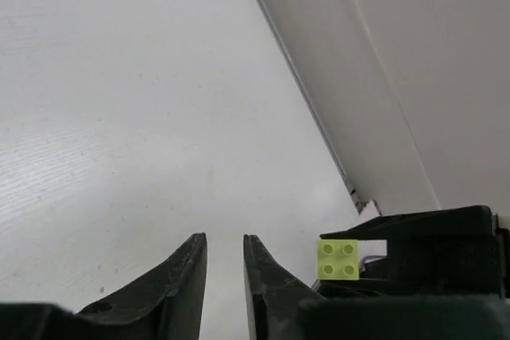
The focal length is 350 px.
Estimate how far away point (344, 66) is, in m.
0.742
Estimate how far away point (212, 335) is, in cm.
42.9
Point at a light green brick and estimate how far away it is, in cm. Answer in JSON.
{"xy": [338, 256], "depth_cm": 27.7}
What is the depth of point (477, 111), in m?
0.650
